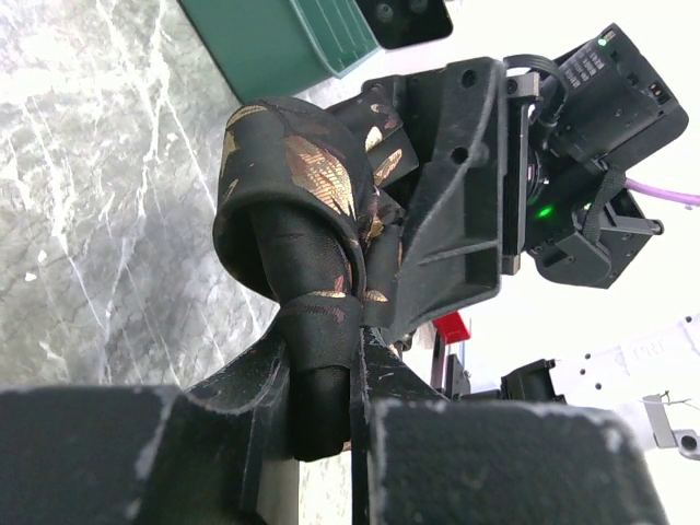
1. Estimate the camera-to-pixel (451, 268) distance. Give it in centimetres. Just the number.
18.5
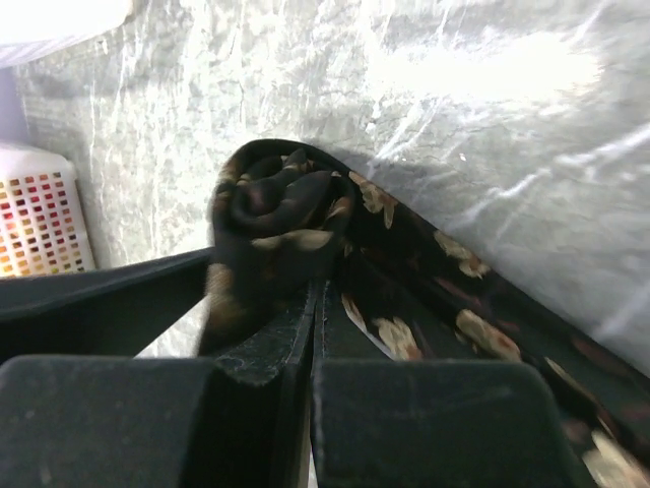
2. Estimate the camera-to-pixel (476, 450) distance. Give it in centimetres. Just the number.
2.9
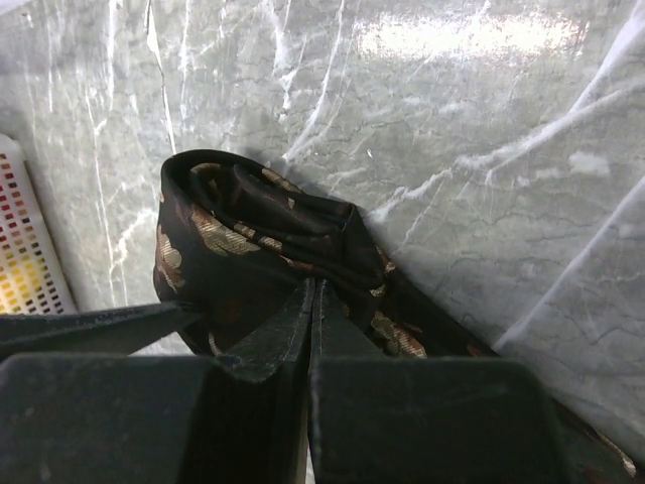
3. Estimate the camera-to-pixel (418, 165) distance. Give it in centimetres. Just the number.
12.8
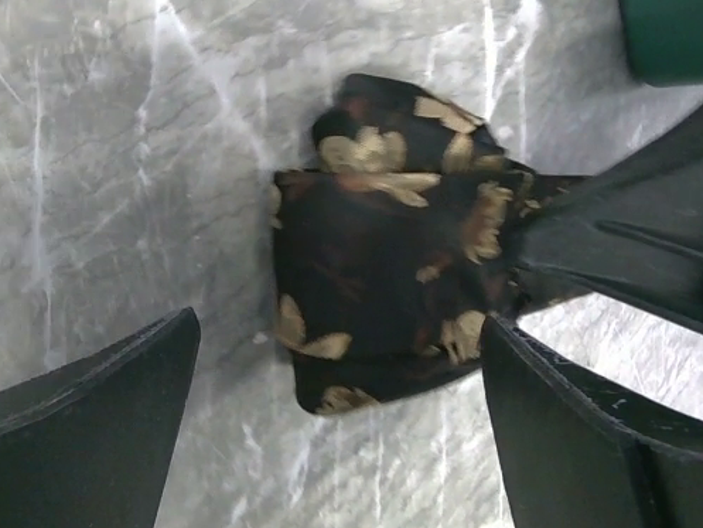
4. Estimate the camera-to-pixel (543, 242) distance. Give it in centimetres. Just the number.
19.5
